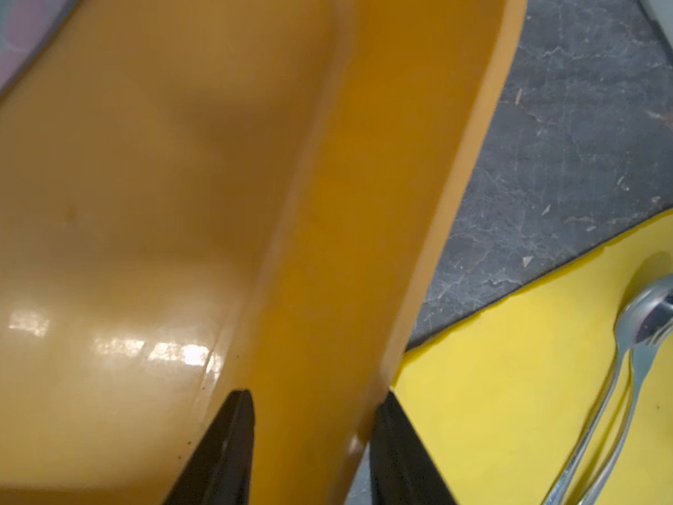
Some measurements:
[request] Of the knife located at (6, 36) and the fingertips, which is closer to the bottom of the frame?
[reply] the fingertips
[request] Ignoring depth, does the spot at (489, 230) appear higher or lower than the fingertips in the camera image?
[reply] higher
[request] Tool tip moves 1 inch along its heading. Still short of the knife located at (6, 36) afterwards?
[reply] yes
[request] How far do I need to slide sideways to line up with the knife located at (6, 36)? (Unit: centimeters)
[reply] left 8.0 centimeters
